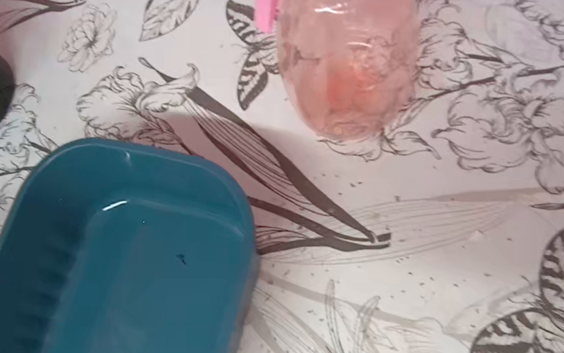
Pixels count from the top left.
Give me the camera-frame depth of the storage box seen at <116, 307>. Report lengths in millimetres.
Maybe 313 mm.

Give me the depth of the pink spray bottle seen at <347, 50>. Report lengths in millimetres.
Maybe 261 mm.

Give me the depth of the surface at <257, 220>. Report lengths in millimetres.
Maybe 320 mm.

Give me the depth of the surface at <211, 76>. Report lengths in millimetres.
Maybe 375 mm.

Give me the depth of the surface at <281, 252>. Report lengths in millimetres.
Maybe 307 mm.

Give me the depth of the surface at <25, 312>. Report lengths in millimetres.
Maybe 297 mm.

